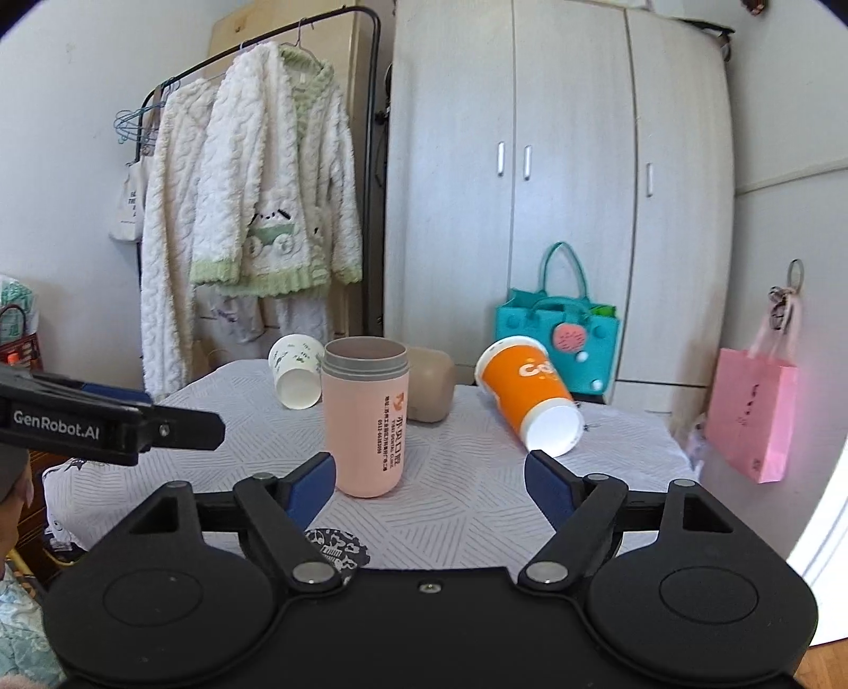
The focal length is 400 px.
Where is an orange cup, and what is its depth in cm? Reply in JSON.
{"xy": [517, 369], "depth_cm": 40.1}
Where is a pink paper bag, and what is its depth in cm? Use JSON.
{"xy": [755, 386], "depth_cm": 68.8}
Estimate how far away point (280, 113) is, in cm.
71.1
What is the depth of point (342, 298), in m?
1.26
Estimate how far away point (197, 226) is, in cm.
69.3
